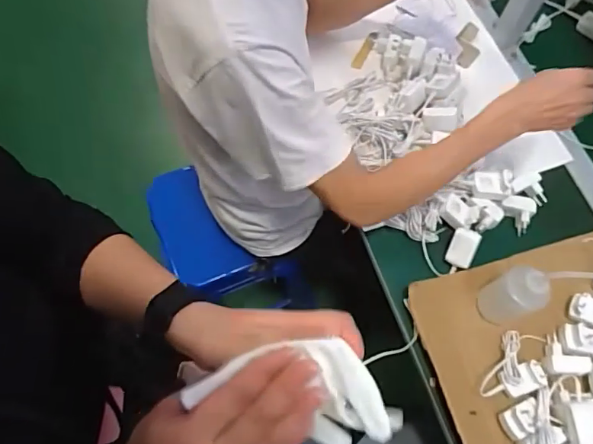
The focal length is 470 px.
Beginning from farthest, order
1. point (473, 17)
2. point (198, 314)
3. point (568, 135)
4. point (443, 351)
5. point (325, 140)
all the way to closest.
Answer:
point (473, 17)
point (568, 135)
point (443, 351)
point (325, 140)
point (198, 314)

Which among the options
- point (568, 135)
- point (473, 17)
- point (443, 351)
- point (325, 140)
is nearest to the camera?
point (325, 140)

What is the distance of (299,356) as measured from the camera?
0.988 ft

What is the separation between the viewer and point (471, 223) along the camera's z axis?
75.6 cm

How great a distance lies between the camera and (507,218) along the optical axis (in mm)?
802

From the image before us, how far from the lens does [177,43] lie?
0.520 meters

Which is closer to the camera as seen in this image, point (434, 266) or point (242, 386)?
point (242, 386)

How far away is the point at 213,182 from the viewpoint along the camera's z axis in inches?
31.11

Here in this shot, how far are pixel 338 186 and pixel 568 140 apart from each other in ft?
1.671

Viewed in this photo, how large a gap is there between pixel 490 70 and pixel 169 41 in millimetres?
668

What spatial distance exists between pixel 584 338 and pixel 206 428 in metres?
0.611

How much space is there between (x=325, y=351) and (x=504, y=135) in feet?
1.465

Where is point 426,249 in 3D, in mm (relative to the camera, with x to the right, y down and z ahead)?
(212, 45, 771)

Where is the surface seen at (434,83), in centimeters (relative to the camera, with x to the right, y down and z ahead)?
(23.6, -23.6, 80.9)

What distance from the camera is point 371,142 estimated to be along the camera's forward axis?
31.82 inches

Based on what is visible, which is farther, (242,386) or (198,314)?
(198,314)

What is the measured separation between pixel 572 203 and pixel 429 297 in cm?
32.8

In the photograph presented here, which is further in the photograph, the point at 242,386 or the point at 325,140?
the point at 325,140

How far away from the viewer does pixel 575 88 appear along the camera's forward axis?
0.585m

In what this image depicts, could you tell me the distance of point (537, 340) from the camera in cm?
71.1

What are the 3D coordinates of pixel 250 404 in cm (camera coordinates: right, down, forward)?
(-3.0, 11.8, 30.4)

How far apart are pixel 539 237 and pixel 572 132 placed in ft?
0.698

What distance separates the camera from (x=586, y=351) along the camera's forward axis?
0.682 meters
